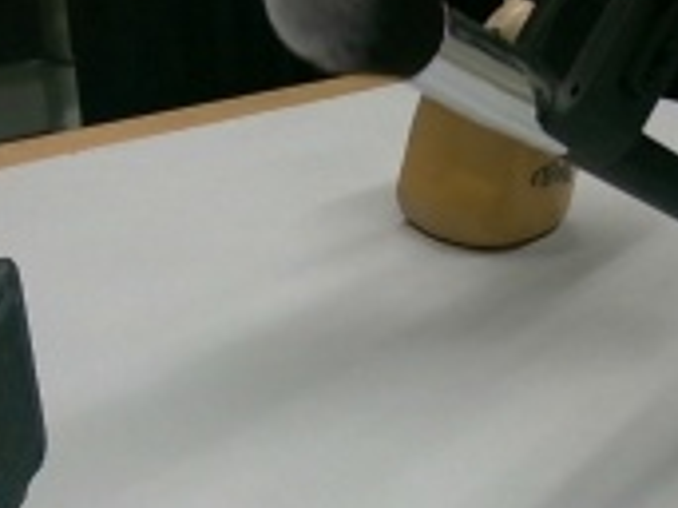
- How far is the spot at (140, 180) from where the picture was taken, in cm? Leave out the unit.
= 45.7
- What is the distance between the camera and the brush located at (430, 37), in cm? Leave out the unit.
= 19.6
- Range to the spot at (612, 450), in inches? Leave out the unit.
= 9.6
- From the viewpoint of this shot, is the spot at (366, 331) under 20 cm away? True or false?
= false
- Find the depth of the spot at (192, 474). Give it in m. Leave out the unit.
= 0.231
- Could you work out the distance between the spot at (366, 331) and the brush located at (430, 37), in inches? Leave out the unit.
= 5.4
